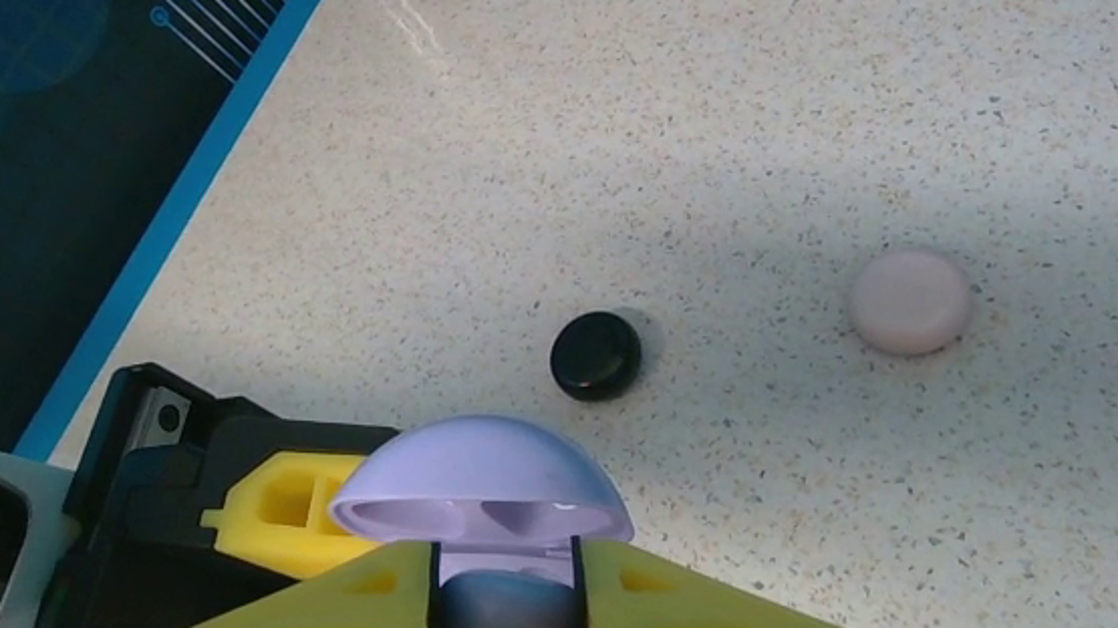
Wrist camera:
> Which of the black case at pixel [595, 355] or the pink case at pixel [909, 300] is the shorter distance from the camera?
The pink case
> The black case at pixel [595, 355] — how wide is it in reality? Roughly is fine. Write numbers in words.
Five centimetres
